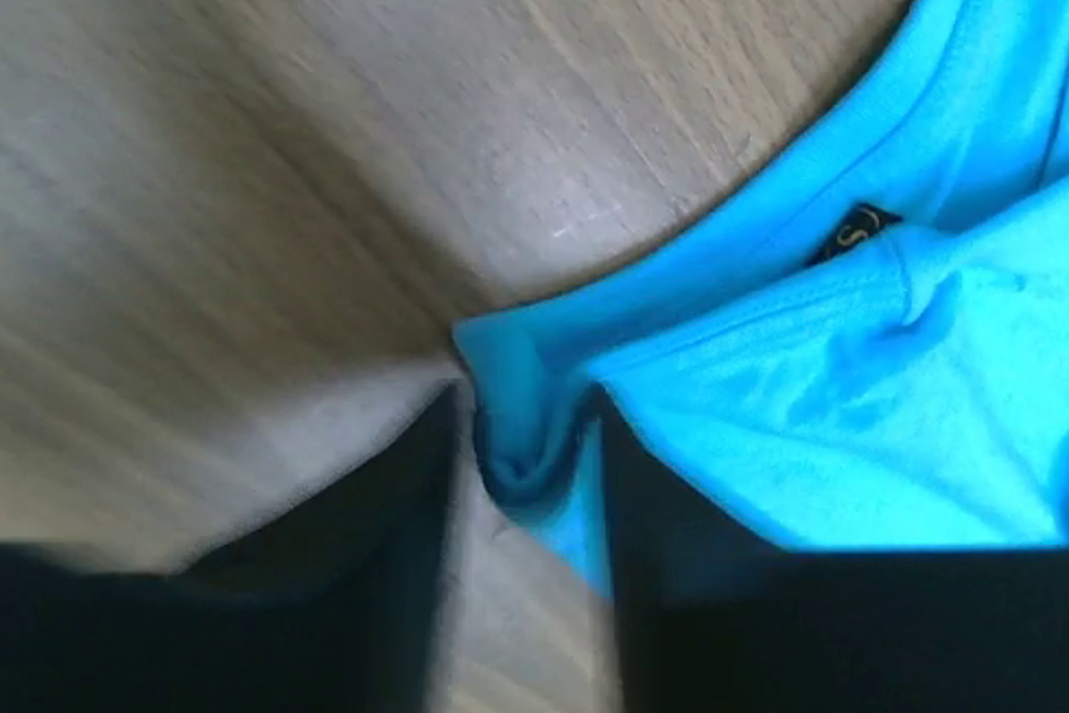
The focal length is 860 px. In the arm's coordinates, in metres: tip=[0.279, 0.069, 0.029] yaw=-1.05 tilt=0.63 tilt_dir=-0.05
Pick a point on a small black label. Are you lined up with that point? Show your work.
Small black label: at (866, 217)
Going straight down, the gripper lands at: (520, 397)
Offset right in the picture ≈ 0.076 m
Offset up in the picture ≈ 0.023 m
Picture right, in the arm's axes = (cos(yaw), sin(yaw)) = (cos(-1.05), sin(-1.05)) = (0.498, -0.867)
Picture up, in the arm's axes = (-sin(yaw), cos(yaw)) = (0.867, 0.498)
Move = offset right · picture right + offset up · picture up = 0.076 · (0.498, -0.867) + 0.023 · (0.867, 0.498) = (0.058, -0.054) m
Goal = tip + move = (0.279, 0.069) + (0.058, -0.054) = (0.337, 0.015) m
Distance to move = √(0.058² + (-0.054)²) = 0.079 m
Lined up (within 0.02 m)? 0.079 ≥ 0.02, so no
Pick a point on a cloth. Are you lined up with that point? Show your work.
Cloth: at (1017, 370)
Going straight down, the gripper lands at: (520, 397)
Offset right in the picture ≈ 0.128 m
Offset up in the picture ≈ -0.020 m (measured parallel to the ground, though from here the point appears above the landing spot)
Picture right, in the arm's axes = (cos(yaw), sin(yaw)) = (cos(-1.05), sin(-1.05)) = (0.498, -0.867)
Picture up, in the arm's axes = (-sin(yaw), cos(yaw)) = (0.867, 0.498)
Move = offset right · picture right + offset up · picture up = 0.128 · (0.498, -0.867) + (-0.020) · (0.867, 0.498) = (0.046, -0.121) m
Goal = tip + move = (0.279, 0.069) + (0.046, -0.121) = (0.325, -0.052) m
Distance to move = √(0.046² + (-0.121)²) = 0.129 m
Lined up (within 0.02 m)? 0.129 ≥ 0.02, so no
